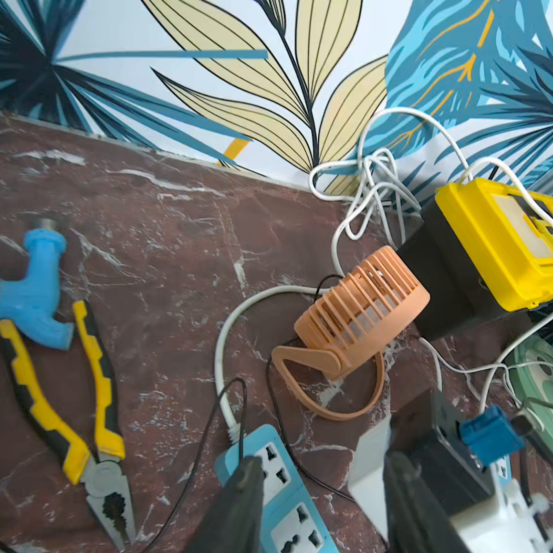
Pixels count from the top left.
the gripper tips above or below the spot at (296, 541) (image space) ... above
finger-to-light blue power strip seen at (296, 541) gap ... 20 cm
